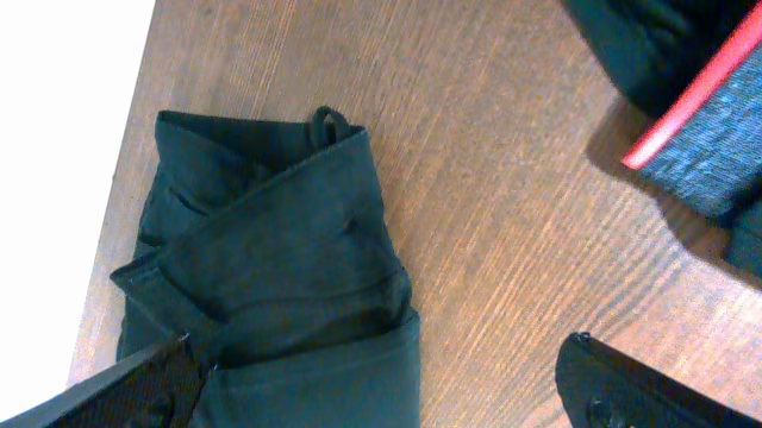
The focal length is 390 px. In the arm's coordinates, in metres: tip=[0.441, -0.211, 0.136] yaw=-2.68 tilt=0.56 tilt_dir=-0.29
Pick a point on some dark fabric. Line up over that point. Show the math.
Dark fabric: at (655, 37)
Spot straight below the gripper: (481, 260)
Offset right in the picture ≈ 0.079 m
Offset up in the picture ≈ 0.112 m
Picture right, in the arm's axes = (cos(yaw), sin(yaw)) = (cos(-2.68), sin(-2.68)) = (-0.895, -0.445)
Picture up, in the arm's axes = (-sin(yaw), cos(yaw)) = (0.445, -0.895)
Move = offset right · picture right + offset up · picture up = 0.079 · (-0.895, -0.445) + 0.112 · (0.445, -0.895) = (-0.021, -0.135) m
New position = tip + move = (0.441, -0.211) + (-0.021, -0.135) = (0.420, -0.346) m
Length of the move = √((-0.021)² + (-0.135)²) = 0.137 m
Lined up before moving (within 0.02 m)? 0.137 ≥ 0.02, so no
